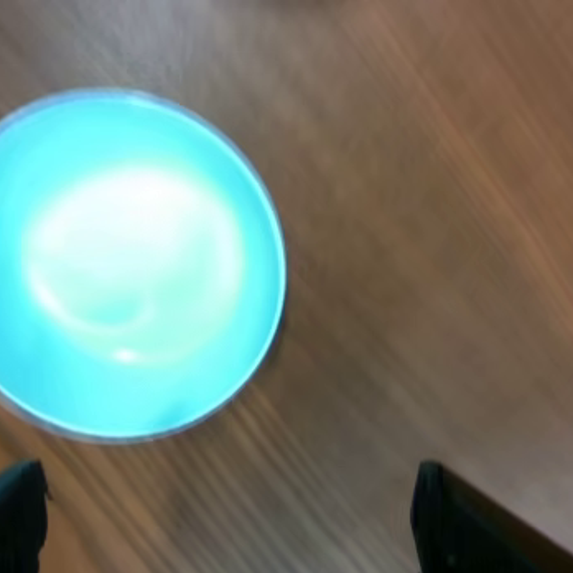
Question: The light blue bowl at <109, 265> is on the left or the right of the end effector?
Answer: From the hand's current position, the light blue bowl at <109, 265> is to the left.

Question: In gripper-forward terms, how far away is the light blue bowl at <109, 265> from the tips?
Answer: In the gripper's forward direction, the gap from the tips to the light blue bowl at <109, 265> measures 5.9 inches.

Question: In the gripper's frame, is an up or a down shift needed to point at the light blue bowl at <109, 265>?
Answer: For pointing at the light blue bowl at <109, 265>, the required vertical shift in the gripper's own frame is down.

